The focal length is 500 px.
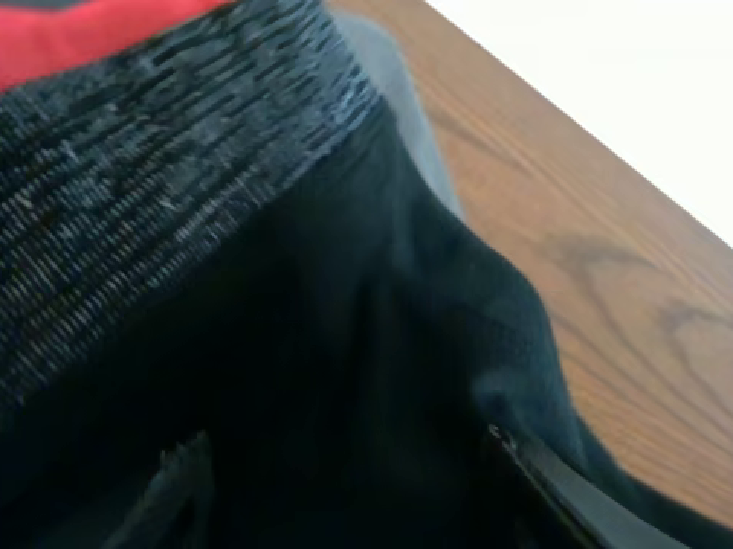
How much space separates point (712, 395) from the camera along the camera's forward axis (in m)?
0.32

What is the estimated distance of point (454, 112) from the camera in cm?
26.0

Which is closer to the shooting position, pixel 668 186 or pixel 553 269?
pixel 553 269

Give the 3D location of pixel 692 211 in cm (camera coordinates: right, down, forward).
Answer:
(23.3, -4.5, 36.2)

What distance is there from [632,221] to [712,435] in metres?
0.14

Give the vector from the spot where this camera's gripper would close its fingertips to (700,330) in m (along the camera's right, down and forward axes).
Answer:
(0.223, 0.003, 0.236)

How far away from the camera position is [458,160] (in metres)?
0.25

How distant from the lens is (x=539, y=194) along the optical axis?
279 mm

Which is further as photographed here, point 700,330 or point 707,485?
point 700,330

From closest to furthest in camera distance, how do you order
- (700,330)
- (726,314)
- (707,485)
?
(707,485) < (700,330) < (726,314)

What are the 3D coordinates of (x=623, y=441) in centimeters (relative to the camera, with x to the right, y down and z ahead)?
(13.4, 8.7, 26.2)

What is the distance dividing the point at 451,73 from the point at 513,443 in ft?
0.75

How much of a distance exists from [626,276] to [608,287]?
0.02 m

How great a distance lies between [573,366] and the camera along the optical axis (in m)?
0.26

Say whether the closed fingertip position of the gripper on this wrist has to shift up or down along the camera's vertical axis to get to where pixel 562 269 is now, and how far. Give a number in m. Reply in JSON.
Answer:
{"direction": "up", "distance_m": 0.037}

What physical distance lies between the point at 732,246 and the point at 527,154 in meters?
0.21

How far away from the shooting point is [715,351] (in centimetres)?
33.5

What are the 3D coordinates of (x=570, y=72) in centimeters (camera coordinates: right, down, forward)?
(12.4, -12.3, 30.5)

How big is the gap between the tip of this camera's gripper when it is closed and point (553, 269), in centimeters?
20.6

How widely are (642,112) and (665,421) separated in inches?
7.58

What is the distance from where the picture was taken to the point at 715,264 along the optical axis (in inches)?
14.37

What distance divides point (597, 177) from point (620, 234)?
0.04m

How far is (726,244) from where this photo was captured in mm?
383

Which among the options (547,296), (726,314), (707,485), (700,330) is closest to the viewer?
(547,296)

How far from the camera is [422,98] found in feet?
0.82

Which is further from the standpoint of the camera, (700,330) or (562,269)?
(700,330)
